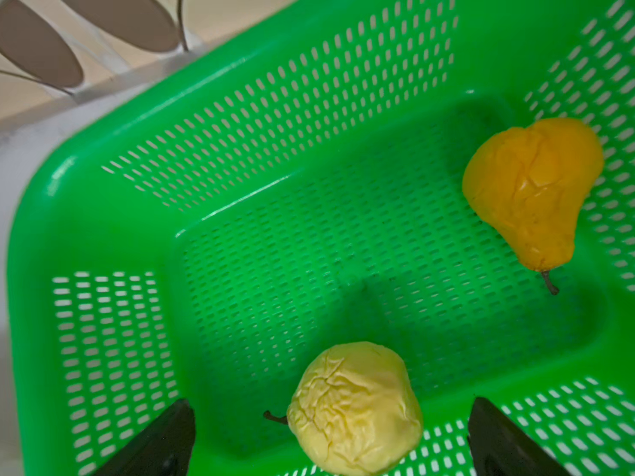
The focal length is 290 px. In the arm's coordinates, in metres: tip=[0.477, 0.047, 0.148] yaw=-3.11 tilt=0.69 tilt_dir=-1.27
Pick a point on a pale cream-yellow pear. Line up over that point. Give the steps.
Pale cream-yellow pear: pixel (353, 410)
Where the gripper would land: (352, 376)
Gap right in the picture ≈ 0.001 m
Gap up in the picture ≈ -0.015 m
Picture right, in the arm's axes = (cos(yaw), sin(yaw)) = (cos(-3.11), sin(-3.11)) = (-1.000, -0.032)
Picture up, in the arm's axes = (-sin(yaw), cos(yaw)) = (0.032, -1.000)
Move = gap right × picture right + gap up × picture up = 0.001 × (-1.000, -0.032) + (-0.015) × (0.032, -1.000) = (-0.001, 0.015) m
New position = tip + move = (0.477, 0.047) + (-0.001, 0.015) = (0.476, 0.062) m
Distance to move = √((-0.001)² + 0.015²) = 0.015 m
Lined up before the move (within 0.02 m)? 0.015 < 0.02, so yes
